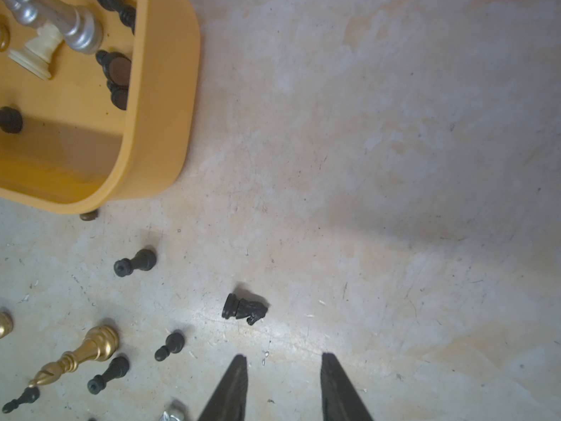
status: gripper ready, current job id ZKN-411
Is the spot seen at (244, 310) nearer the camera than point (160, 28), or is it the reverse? Point (160, 28), by the look of it.
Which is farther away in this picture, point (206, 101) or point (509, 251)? Point (206, 101).
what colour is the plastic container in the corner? it's a yellow-orange colour.
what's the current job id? the current job id is ZKN-411.
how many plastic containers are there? just one
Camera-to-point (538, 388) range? I'd estimate 14.0 centimeters.
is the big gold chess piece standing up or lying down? lying on its side
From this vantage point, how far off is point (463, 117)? Maybe 14.3 centimeters.
